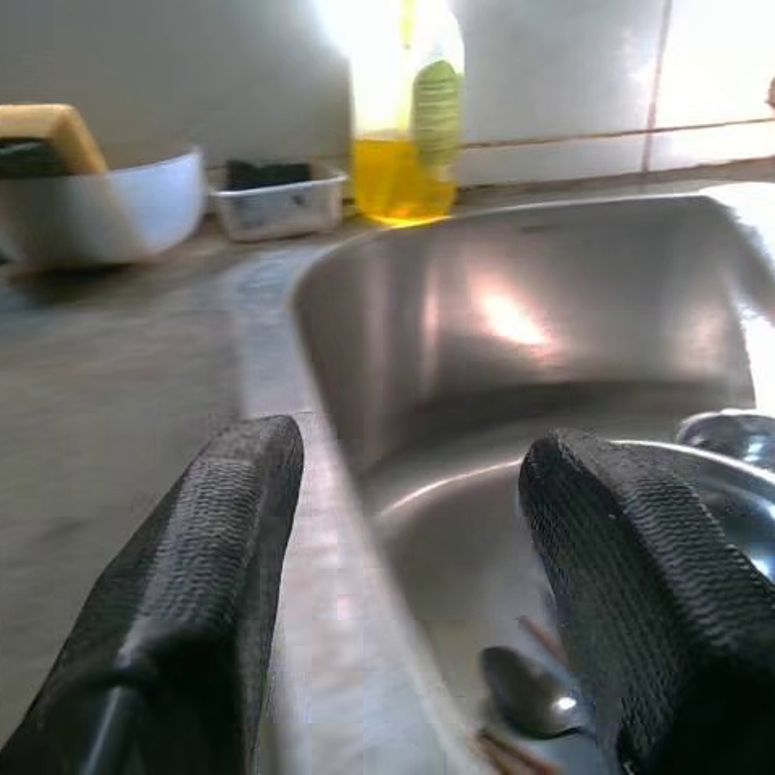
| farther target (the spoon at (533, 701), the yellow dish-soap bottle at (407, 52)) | the yellow dish-soap bottle |
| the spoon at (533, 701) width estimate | 3.3 centimeters |
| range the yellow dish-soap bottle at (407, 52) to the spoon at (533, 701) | 37.7 centimeters |
